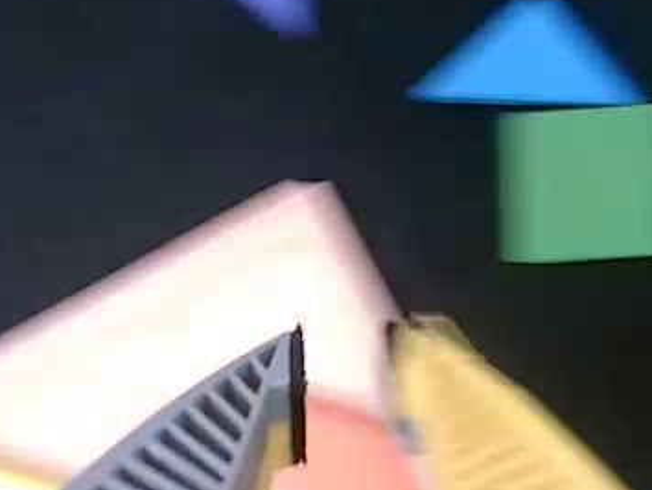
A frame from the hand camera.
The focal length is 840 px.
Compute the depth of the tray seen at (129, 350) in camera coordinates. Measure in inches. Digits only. 8.1
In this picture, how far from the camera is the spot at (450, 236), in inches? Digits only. 8.0
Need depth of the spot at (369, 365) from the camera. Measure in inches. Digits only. 7.9
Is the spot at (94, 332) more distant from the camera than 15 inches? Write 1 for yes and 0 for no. 0
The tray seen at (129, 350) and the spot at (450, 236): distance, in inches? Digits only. 3.3
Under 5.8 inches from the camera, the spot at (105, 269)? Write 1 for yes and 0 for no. 0
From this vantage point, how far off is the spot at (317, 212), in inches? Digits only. 7.9
